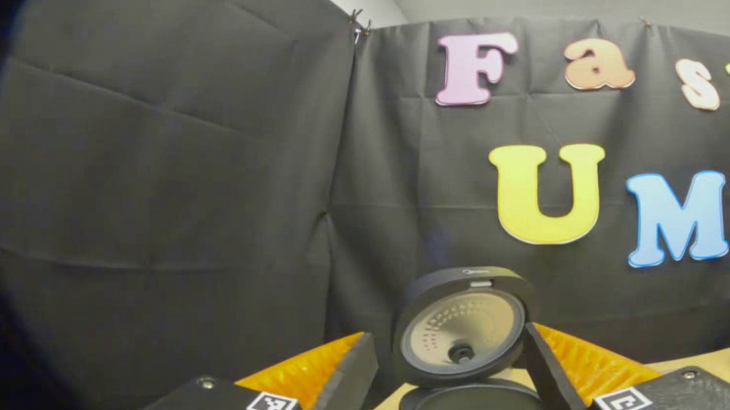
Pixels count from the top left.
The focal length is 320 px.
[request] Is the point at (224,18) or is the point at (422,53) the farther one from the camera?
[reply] The point at (422,53).
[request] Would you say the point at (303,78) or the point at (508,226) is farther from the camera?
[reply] The point at (303,78).
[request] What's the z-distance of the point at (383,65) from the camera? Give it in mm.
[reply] 1126 mm.
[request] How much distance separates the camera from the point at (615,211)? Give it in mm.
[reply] 654 mm.
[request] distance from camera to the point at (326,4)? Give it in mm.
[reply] 1049 mm.
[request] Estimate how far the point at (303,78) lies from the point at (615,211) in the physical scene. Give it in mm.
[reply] 1091 mm.
